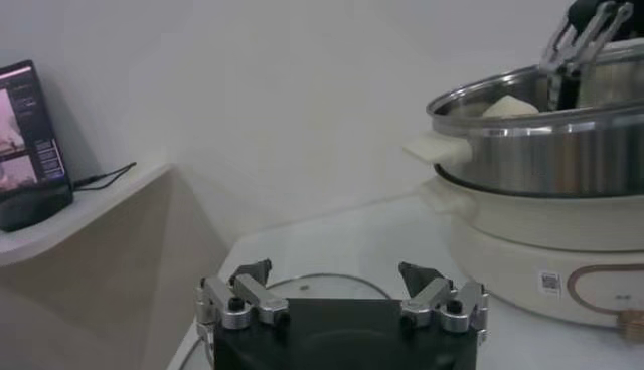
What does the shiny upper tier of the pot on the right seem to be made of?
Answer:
Shiny metal, likely stainless steel
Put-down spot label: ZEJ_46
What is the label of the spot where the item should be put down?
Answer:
ZEJ_46
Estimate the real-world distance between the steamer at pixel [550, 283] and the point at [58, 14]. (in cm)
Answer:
approximately 89.2 centimetres
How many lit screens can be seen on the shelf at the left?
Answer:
There is one lit screen on the shelf.
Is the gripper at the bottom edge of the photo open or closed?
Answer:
It is open.
